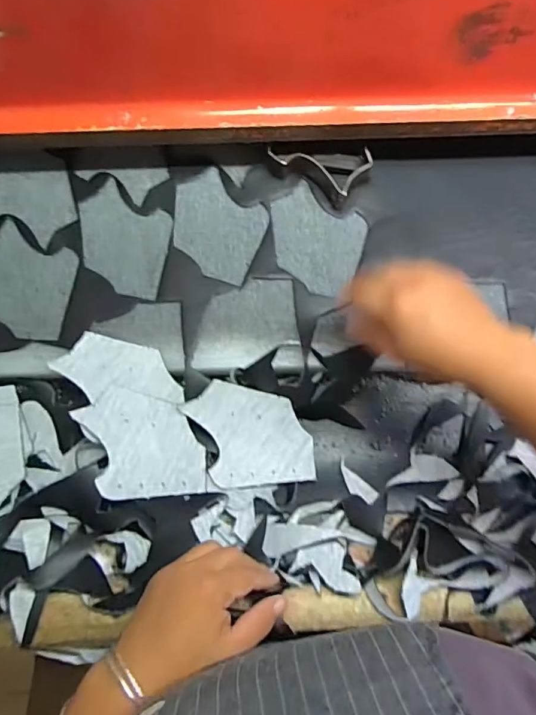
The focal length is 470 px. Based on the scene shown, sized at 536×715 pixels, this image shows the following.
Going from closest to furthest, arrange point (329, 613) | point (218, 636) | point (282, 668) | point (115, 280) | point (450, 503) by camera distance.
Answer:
point (282, 668) → point (218, 636) → point (329, 613) → point (450, 503) → point (115, 280)

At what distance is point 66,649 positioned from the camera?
405mm

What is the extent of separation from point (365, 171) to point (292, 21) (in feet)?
0.529

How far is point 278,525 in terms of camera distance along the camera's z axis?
45.3 cm

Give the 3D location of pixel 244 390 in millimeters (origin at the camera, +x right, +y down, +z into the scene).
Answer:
(-23, 32, 462)

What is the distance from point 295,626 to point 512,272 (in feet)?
1.332

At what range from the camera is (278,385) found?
48.1 cm

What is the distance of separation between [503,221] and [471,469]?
0.264 meters

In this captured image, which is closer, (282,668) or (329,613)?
(282,668)

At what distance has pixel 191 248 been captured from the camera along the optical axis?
510mm

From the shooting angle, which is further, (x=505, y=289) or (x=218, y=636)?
(x=505, y=289)

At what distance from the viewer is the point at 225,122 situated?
468 mm

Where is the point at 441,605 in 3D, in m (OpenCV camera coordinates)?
(0.149, 0.211, 0.408)

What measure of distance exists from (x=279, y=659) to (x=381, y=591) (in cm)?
15.3

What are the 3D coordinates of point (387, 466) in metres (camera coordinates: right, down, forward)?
(0.122, 0.110, 0.482)

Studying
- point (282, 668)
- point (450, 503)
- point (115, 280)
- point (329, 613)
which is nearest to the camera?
point (282, 668)

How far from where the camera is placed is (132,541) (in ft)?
1.445

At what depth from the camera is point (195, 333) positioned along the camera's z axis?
0.489 m

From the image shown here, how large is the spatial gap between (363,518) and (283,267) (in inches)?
10.45

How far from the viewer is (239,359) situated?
0.480 metres

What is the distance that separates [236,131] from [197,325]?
0.200m

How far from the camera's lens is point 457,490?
0.458 m

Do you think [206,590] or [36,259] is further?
[36,259]
